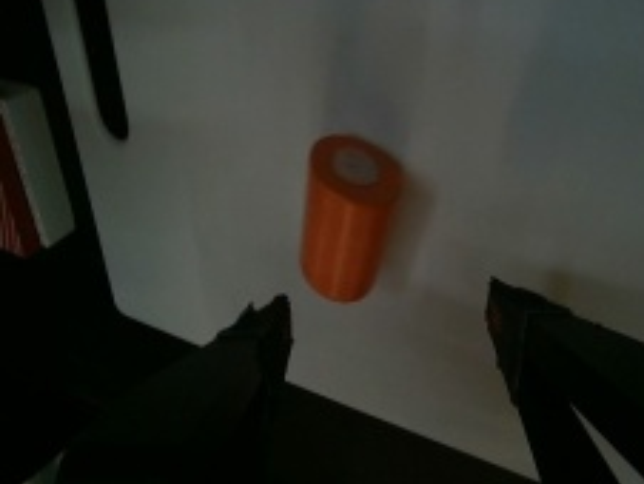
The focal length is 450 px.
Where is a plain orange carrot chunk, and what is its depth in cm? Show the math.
Position in the image: (346, 214)
Edge pixels: (306, 213), (391, 223)
Span in pixels = √((391 − 306)² + (223 − 213)²) = 86 px
Actual span ≈ 3.4 cm
Distance from the camera = focal length × actual span / span in pixels = 450 × 3.4 / 86 = 17.8 cm
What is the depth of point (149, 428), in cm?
7.7
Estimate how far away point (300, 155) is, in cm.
20.6
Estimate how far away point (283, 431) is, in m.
0.289
